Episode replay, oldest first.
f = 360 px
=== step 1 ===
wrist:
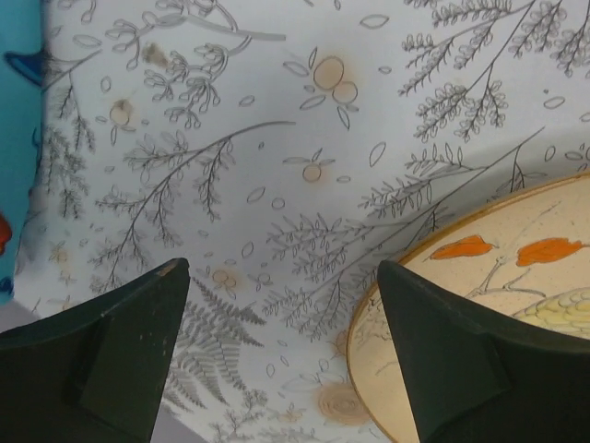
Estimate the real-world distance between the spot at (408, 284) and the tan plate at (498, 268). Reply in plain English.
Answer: That's roughly 7.3 cm.
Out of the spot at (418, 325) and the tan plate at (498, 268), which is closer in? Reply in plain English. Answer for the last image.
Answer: Closer: the spot at (418, 325)
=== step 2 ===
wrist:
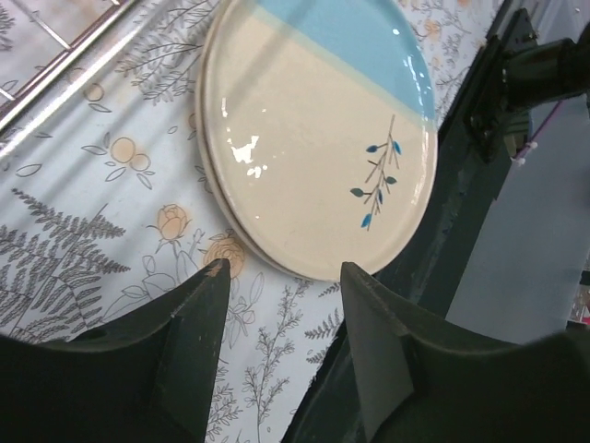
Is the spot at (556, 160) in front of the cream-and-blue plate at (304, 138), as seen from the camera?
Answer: nope
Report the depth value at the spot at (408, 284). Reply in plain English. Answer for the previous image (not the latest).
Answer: 11.8 cm from the camera.
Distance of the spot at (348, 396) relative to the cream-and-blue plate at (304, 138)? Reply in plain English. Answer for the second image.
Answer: Estimated: 20.7 cm.
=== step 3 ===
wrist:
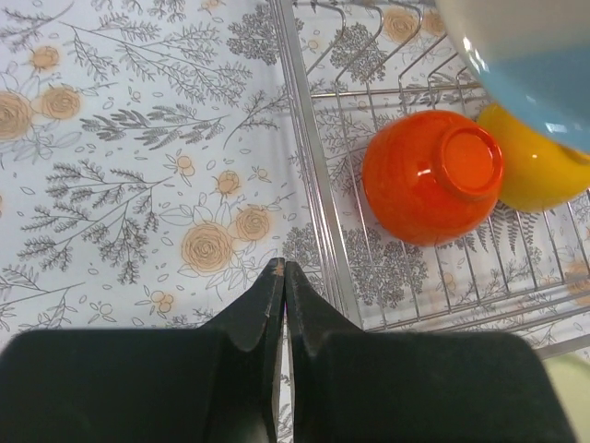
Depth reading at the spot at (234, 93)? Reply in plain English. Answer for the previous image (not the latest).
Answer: 20.0 cm or so.
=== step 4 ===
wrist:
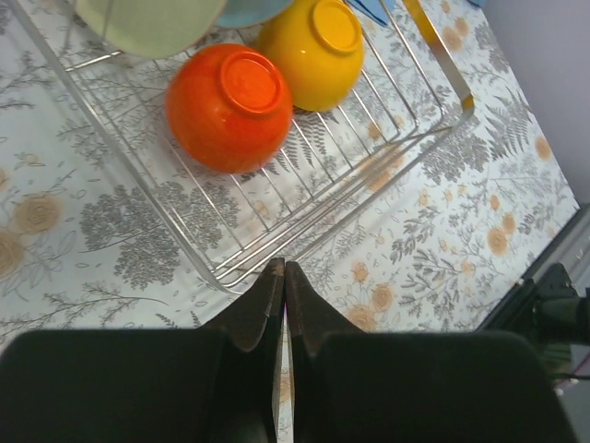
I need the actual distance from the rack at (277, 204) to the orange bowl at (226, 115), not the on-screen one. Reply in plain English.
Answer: Roughly 11.6 cm.
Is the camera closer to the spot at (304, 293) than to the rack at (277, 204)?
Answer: yep
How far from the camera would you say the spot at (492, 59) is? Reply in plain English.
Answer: Close to 57.2 cm.
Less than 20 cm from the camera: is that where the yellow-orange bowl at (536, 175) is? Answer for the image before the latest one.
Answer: nope
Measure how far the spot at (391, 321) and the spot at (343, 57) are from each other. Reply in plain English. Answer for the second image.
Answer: My estimate is 21.1 cm.
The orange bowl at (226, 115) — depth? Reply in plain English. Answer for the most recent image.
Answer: I'd estimate 27.1 cm.
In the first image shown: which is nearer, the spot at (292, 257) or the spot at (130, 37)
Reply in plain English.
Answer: Closer: the spot at (130, 37)
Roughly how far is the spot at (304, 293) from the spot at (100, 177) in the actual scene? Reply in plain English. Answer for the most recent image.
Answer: I'd say 25.5 cm.
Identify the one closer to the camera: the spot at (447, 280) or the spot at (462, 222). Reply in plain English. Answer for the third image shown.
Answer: The nearer one is the spot at (462, 222).
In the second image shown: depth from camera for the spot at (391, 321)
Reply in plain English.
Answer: The spot at (391, 321) sits about 8.4 cm away.
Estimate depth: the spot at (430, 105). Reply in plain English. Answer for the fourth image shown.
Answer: Its depth is about 48.7 cm.
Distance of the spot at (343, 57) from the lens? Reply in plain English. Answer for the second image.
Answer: About 24.5 cm from the camera.
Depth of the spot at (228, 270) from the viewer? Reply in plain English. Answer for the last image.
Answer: Maybe 32.9 cm.
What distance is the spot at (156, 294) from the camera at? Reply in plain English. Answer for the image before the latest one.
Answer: I'd estimate 27.2 cm.
